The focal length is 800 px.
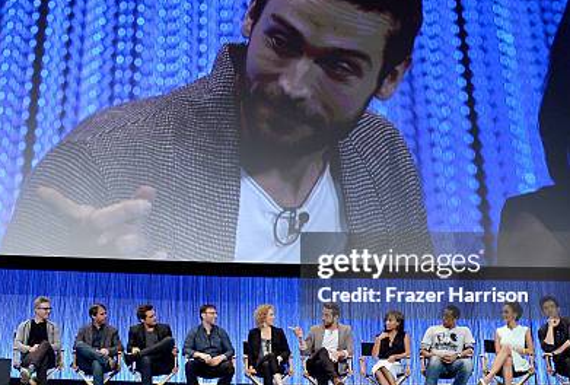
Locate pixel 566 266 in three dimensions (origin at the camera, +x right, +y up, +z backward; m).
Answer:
(2.06, -0.54, -6.07)

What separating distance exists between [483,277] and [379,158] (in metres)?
1.14

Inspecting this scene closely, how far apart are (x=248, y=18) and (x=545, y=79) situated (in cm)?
235

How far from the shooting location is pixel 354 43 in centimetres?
598

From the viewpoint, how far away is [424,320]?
6.25 meters

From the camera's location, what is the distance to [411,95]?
613 cm

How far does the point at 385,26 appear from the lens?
6146mm

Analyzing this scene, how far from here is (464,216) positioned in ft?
19.5

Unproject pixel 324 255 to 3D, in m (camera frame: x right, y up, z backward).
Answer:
(0.28, -0.46, -5.83)

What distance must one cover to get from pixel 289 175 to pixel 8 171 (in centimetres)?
206

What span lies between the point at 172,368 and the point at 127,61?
2277 mm

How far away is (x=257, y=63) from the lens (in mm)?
5964

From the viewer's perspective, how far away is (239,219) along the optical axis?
580 cm

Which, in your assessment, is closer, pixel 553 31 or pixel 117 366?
pixel 117 366

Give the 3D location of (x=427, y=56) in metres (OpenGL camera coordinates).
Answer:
(1.09, 1.05, -6.22)

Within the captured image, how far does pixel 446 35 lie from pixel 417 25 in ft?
0.79

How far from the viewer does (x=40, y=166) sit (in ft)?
18.8

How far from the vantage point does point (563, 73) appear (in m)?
6.37

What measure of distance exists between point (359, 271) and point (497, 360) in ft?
3.70
